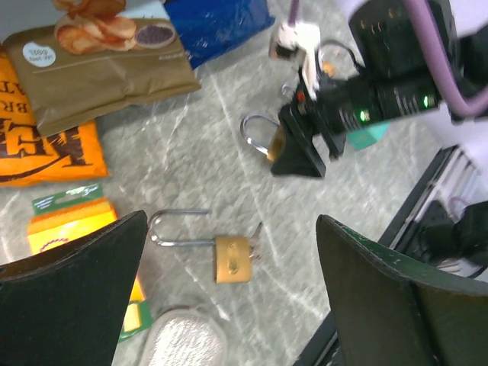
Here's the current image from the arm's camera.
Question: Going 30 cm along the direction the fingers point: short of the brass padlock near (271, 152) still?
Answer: no

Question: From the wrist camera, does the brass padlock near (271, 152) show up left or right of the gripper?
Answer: right

